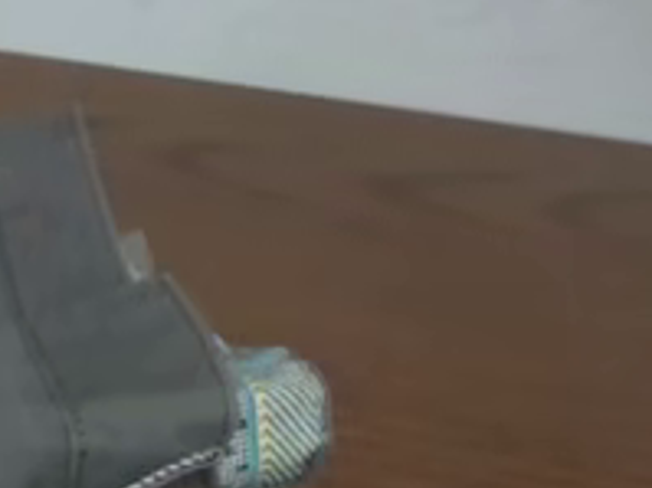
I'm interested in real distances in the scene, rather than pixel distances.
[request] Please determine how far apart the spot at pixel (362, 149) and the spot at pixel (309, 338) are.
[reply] 19.0 cm
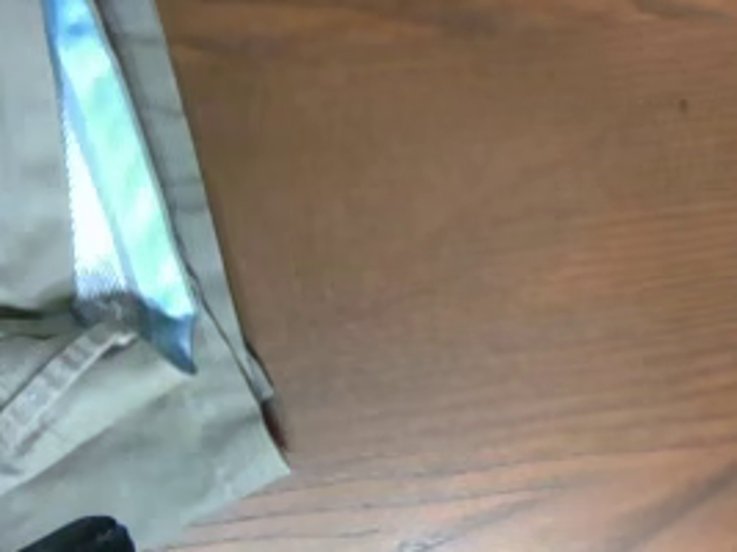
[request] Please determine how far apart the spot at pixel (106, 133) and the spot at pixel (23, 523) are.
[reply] 12.5 cm
